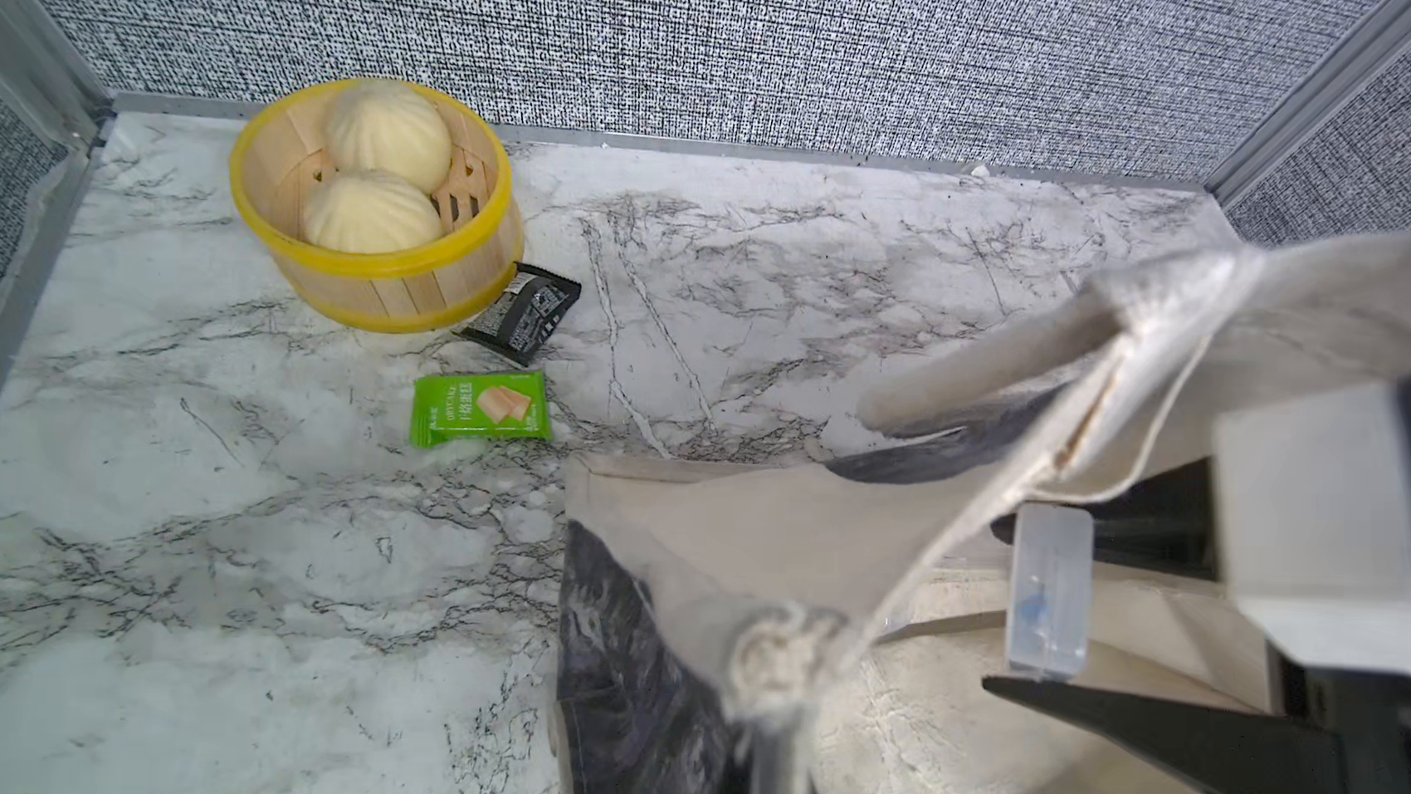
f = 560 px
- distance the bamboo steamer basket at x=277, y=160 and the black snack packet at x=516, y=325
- 182 millimeters.
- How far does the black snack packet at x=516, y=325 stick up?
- 23 millimeters.
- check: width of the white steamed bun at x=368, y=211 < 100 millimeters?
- Yes.
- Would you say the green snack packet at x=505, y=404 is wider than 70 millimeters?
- No.
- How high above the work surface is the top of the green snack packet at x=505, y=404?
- 15 millimeters.
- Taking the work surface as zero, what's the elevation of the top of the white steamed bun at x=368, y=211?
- 73 millimeters.
